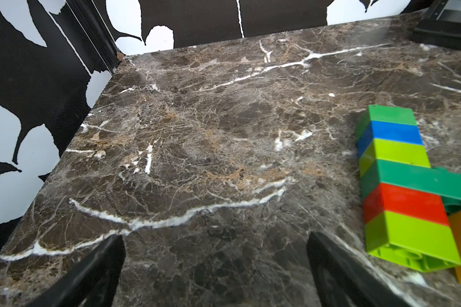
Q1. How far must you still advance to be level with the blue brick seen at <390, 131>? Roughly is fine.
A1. 8 cm

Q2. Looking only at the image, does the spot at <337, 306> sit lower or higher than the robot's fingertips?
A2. Lower

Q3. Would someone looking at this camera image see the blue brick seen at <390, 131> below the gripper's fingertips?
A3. No

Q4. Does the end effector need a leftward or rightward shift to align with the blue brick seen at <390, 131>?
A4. Right

